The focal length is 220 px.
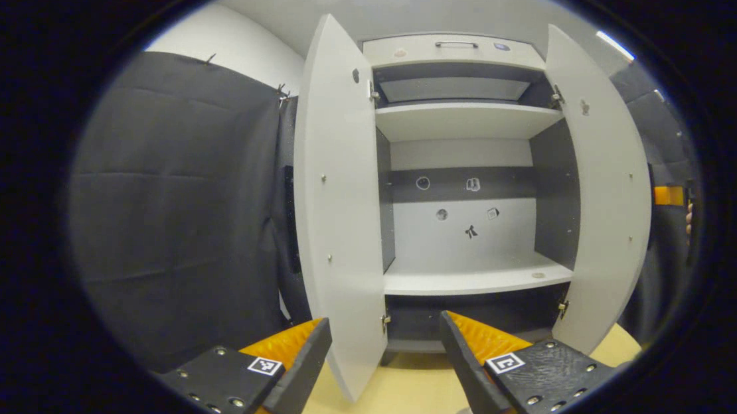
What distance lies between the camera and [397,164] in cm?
71.7

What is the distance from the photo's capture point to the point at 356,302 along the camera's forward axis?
295mm

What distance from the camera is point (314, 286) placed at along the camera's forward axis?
0.21m

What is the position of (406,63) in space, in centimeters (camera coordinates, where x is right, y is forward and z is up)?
(9.2, 41.9, 41.9)

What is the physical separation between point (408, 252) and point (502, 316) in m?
0.42

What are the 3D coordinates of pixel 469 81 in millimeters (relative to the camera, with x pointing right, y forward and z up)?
(293, 471, 427)

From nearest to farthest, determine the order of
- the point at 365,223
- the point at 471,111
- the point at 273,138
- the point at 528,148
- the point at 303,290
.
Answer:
the point at 365,223 < the point at 471,111 < the point at 528,148 < the point at 303,290 < the point at 273,138

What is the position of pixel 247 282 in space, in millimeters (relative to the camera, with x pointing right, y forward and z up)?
(-561, 804, -386)

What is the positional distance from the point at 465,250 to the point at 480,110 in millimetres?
506

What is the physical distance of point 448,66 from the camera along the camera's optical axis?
412 mm

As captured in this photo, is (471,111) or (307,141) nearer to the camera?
(307,141)

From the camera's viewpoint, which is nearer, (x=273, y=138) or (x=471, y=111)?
(x=471, y=111)

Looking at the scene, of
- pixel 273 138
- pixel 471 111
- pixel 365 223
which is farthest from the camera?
pixel 273 138

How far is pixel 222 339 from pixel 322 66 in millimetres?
1093

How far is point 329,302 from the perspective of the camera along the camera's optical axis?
0.733 ft

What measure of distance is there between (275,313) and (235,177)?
786mm

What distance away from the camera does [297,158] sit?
0.675ft

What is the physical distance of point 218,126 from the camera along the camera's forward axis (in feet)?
2.48

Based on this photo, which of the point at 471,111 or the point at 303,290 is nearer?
the point at 471,111

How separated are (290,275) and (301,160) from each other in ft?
3.06

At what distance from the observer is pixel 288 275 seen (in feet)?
3.16

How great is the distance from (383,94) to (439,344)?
2.760 feet

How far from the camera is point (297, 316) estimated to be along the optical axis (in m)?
0.96
